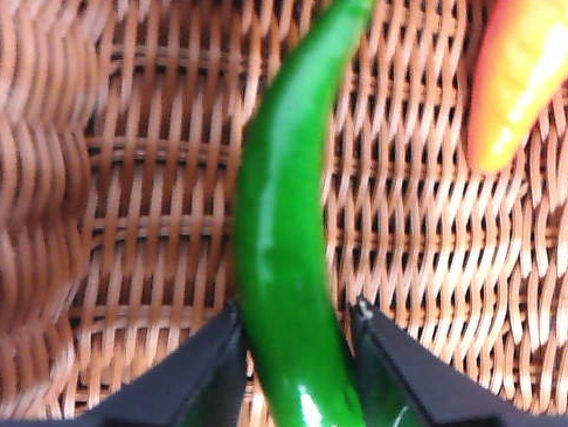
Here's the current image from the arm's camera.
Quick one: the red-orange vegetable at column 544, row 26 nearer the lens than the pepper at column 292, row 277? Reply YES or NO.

NO

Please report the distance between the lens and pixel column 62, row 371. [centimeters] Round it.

13cm

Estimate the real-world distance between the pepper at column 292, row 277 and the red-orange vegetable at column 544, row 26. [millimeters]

96mm

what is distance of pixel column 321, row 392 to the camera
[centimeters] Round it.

9cm

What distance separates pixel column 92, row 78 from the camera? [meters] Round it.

0.13m

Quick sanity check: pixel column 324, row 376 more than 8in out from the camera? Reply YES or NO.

NO

